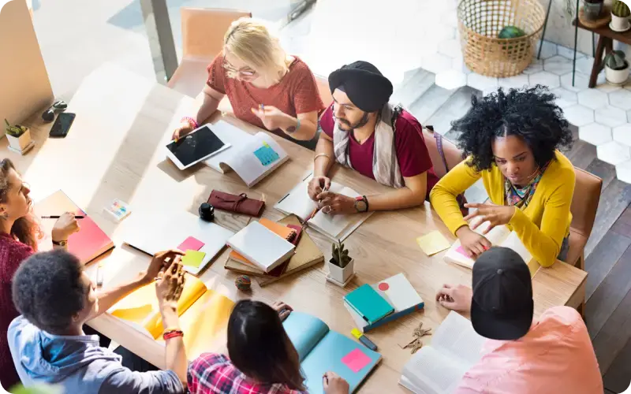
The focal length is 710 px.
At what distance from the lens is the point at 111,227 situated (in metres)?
2.91

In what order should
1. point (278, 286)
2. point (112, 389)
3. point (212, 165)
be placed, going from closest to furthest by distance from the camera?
point (112, 389) → point (278, 286) → point (212, 165)

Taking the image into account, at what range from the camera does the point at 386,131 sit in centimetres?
287

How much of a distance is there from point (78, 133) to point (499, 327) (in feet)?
7.37

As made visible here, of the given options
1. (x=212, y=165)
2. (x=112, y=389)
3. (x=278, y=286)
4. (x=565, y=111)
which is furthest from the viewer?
(x=565, y=111)

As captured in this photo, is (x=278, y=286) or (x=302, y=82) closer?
(x=278, y=286)

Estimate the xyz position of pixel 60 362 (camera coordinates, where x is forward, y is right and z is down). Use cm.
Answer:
(217, -78, 51)

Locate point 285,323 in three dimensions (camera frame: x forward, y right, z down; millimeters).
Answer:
(2443, -105, 436)

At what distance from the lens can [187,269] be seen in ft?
8.87

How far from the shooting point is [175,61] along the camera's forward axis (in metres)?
4.62

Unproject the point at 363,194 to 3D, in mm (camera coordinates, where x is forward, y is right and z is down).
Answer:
(2951, 199, -11)

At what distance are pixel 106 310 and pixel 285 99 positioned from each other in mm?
1362

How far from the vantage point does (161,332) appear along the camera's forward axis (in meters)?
2.50

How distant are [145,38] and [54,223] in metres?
2.51

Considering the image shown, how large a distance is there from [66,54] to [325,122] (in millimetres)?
2599

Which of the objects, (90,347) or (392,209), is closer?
(90,347)

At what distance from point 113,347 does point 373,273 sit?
1426mm

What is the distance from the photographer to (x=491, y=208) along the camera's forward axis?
2537 millimetres

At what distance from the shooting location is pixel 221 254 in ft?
9.12

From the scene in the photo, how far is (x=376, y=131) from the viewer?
9.49 ft

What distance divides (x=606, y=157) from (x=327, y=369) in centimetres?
264

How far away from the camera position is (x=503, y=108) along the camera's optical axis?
8.50ft

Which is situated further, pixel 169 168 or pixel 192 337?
pixel 169 168
